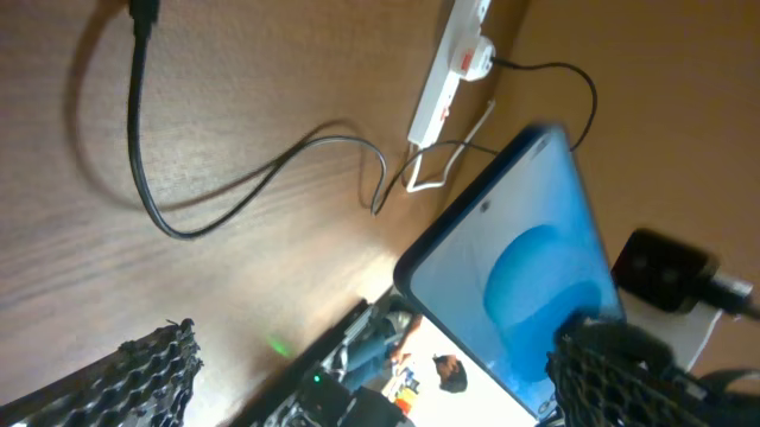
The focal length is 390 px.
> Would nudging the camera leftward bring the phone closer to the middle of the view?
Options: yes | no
no
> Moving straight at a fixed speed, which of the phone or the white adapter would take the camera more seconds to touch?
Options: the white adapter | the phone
the white adapter
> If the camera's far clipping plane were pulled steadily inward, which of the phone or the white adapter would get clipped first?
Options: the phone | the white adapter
the white adapter
